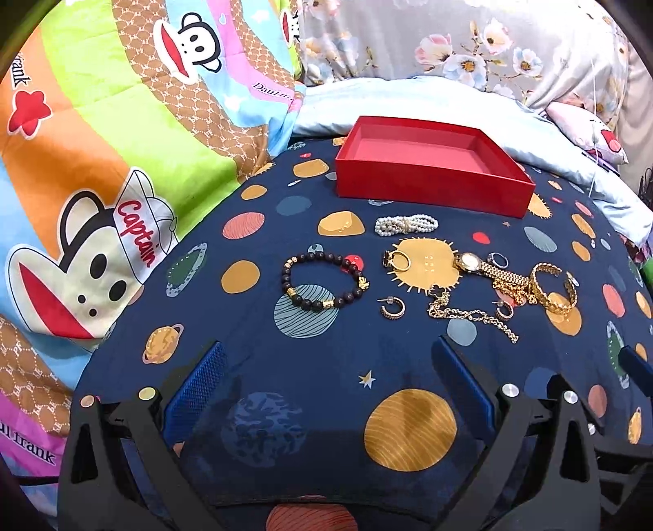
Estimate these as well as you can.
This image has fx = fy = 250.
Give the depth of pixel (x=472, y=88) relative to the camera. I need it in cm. 80.8 centimetres.
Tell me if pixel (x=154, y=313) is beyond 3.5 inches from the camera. Yep.
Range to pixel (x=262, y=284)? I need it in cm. 20.2 centimetres.
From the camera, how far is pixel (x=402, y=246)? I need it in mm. 217 millimetres.
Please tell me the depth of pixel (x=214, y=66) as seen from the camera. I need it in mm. 372 millimetres.
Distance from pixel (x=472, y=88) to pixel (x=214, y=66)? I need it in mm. 1102 millimetres.
